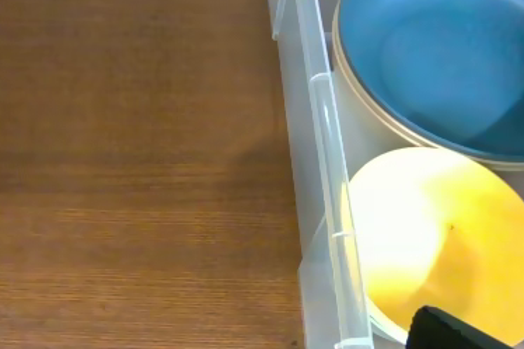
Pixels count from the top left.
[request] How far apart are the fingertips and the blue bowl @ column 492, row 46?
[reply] 388 millimeters.
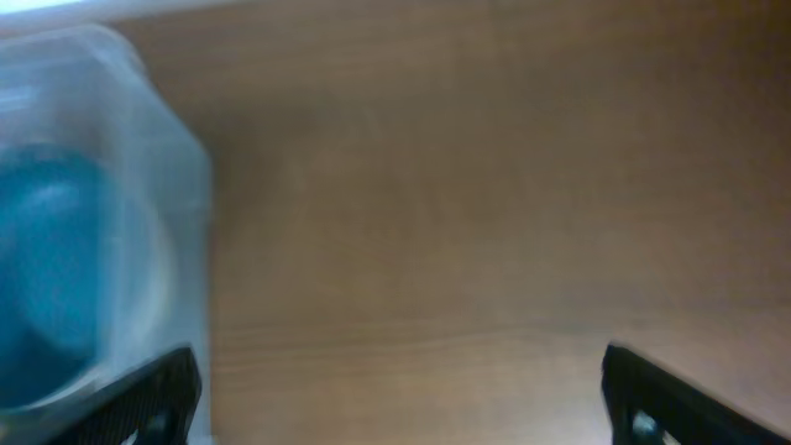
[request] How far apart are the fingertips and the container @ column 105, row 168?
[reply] 330 millimeters.
